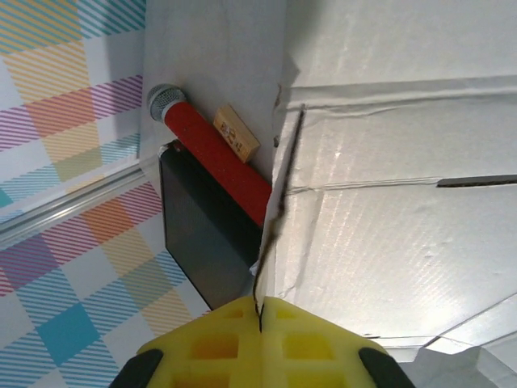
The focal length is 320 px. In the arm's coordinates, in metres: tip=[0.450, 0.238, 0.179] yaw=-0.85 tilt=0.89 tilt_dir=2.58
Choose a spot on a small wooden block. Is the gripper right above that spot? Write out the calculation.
Small wooden block: pixel (239, 137)
Going straight down, the gripper lands at: (482, 137)
Gap right in the image ≈ -0.203 m
Gap up in the image ≈ -0.078 m
Image right, in the arm's axes = (cos(yaw), sin(yaw)) = (cos(-0.85), sin(-0.85)) = (0.660, -0.751)
Image up, in the arm's axes = (-sin(yaw), cos(yaw)) = (0.751, 0.660)
Move = gap right * image right + gap up * image up = -0.203 * (0.660, -0.751) + (-0.078) * (0.751, 0.660) = (-0.193, 0.101) m
New position = tip + move = (0.450, 0.238) + (-0.193, 0.101) = (0.257, 0.339) m
Distance to move = sqrt((-0.193)^2 + 0.101^2) = 0.218 m
Lined up (within 0.02 m)? 0.218 >= 0.02, so no
